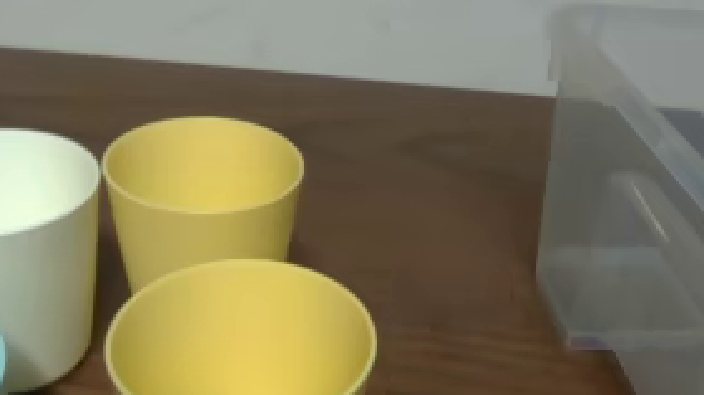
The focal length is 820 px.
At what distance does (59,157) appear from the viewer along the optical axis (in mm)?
326

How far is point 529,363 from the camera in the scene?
0.361 m

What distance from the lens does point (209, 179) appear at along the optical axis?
1.159 feet

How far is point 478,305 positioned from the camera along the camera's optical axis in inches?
15.52

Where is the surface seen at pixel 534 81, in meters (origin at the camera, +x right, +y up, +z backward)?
(0.137, 0.086, -0.604)

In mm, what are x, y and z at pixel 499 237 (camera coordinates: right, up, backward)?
(81, -22, -446)

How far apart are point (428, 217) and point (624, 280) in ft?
0.516

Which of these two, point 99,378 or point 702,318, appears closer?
point 702,318

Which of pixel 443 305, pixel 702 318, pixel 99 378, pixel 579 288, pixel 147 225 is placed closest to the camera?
pixel 702 318

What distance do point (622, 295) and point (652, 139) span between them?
0.292 ft

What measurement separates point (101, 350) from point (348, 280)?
120 millimetres

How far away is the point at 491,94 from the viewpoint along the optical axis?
0.609 metres

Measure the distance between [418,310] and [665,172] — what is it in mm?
169

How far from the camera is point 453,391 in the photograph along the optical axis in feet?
1.127

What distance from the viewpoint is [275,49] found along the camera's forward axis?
0.599 meters

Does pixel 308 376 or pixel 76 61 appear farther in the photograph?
pixel 76 61

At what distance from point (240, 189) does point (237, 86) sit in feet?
0.805

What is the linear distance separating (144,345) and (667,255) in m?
0.166

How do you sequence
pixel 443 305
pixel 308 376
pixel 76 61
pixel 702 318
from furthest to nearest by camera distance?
pixel 76 61 > pixel 443 305 > pixel 308 376 > pixel 702 318

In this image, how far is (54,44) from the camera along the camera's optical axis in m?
0.603

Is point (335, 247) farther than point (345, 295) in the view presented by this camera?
Yes

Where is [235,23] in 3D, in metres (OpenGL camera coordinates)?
(-0.082, 0.124, -0.591)

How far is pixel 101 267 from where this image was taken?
1.280 ft
